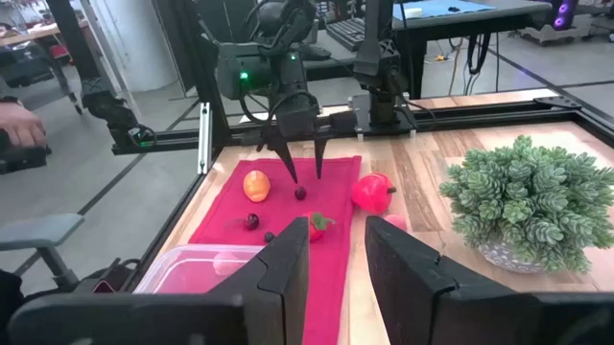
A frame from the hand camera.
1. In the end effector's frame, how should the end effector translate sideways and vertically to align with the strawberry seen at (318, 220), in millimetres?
4 mm right; 151 mm down
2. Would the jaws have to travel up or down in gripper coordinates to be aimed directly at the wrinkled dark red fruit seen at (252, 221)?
down
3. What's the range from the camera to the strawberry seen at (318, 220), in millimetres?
approx. 419 mm
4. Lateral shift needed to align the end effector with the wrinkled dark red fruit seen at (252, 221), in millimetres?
92 mm left
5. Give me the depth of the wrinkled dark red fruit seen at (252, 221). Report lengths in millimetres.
approx. 460 mm
